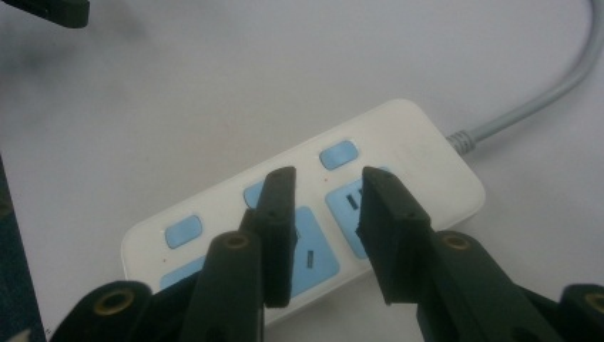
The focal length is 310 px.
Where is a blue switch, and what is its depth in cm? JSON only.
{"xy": [341, 153], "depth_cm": 15.6}
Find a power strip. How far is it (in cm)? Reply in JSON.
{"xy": [391, 138], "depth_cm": 15.6}
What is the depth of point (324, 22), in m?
0.24
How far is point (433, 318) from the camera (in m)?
0.07
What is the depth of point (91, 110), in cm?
22.6
